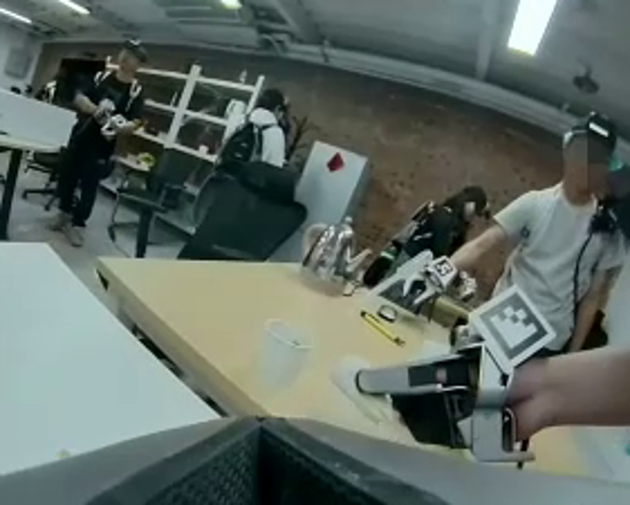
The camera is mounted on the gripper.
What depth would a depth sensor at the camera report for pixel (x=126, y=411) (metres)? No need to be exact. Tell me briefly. Roughly 0.3m.
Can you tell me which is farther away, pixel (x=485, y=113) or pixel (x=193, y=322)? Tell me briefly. The more distant is pixel (x=485, y=113).
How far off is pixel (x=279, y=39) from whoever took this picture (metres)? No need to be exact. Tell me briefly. Approximately 3.5m.
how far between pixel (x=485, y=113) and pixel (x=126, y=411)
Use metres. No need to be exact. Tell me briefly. Just about 3.9m.
